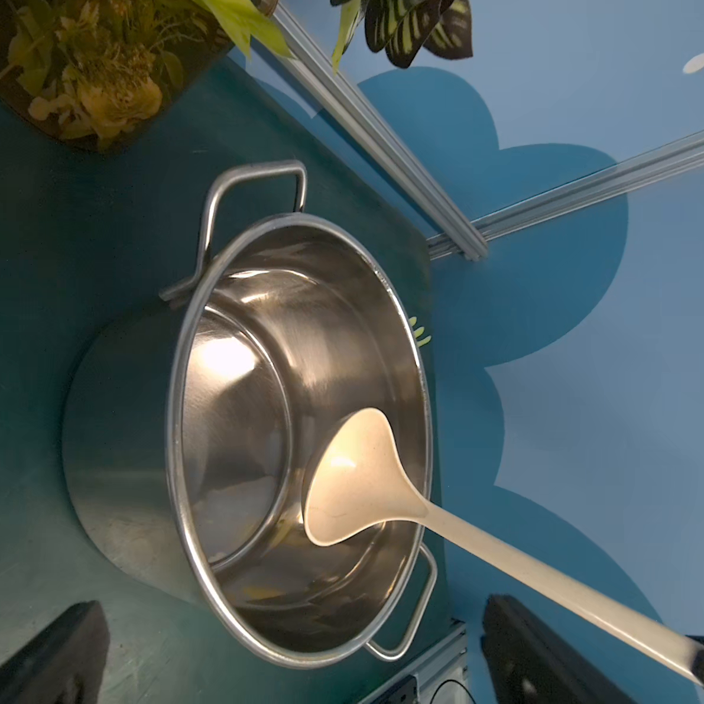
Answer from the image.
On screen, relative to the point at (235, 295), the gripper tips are lower.
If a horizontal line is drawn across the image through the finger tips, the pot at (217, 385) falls above it.
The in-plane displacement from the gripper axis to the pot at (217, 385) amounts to 3.0 inches to the left and 3.9 inches down.
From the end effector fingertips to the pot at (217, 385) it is 12.0 inches.
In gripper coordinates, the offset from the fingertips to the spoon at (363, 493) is 1.8 inches to the right, 4.1 inches down and 5.7 inches forward.
